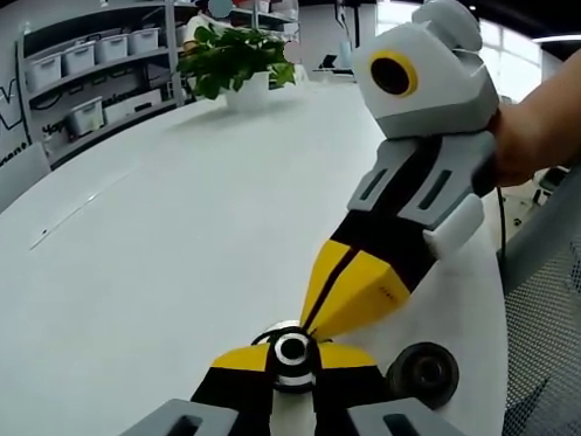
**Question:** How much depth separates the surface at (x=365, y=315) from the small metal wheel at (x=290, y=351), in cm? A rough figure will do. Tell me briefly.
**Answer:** By about 2 centimeters.

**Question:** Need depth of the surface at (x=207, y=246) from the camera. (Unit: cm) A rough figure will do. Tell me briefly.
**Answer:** Looks like 22 centimeters.

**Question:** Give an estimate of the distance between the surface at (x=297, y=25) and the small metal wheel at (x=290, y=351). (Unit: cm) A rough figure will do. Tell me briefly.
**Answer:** Somewhere around 488 centimeters.

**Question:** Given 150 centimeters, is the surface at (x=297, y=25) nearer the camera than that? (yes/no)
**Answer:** no

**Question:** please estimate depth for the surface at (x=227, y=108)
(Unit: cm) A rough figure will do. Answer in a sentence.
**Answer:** It's 82 centimeters away.

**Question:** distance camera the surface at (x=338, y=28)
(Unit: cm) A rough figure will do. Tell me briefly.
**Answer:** Around 392 centimeters.

